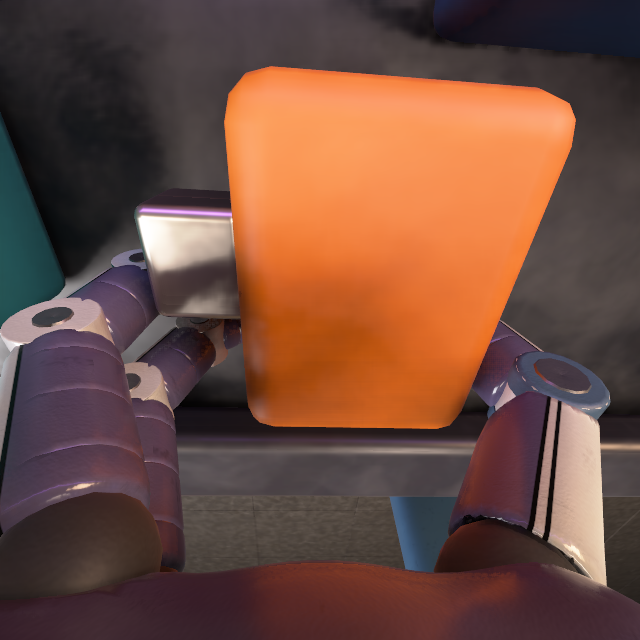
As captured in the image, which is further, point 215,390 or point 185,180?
point 215,390

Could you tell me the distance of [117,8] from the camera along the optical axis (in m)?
0.113

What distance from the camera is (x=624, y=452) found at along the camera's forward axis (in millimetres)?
205

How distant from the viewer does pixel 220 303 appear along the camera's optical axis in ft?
0.276

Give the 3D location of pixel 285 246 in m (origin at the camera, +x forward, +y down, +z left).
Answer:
(0.058, -0.013, 0.006)

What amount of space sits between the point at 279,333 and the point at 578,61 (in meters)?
0.161

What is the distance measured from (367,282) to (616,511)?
295.1cm

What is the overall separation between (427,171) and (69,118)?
0.153 metres

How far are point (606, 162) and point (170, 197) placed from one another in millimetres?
183

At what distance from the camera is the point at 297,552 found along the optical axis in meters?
2.171

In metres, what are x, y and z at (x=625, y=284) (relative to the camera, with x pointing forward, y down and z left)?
(0.179, -0.020, -0.170)

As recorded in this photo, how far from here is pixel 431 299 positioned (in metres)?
0.065

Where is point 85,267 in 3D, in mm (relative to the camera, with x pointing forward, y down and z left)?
(163, -27, 119)

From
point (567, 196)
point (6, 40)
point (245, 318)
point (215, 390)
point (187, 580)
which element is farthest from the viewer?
point (215, 390)

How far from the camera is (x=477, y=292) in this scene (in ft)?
0.211

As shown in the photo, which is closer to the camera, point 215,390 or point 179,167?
point 179,167

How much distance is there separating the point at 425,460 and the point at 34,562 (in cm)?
20.2

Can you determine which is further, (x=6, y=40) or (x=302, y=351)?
(x=6, y=40)

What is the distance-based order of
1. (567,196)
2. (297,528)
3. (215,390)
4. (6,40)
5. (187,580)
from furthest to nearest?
1. (297,528)
2. (215,390)
3. (567,196)
4. (6,40)
5. (187,580)

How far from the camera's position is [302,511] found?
1.900m

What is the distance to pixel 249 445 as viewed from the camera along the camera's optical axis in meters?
0.192

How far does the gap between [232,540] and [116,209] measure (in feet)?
8.029

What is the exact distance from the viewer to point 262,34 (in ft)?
0.388
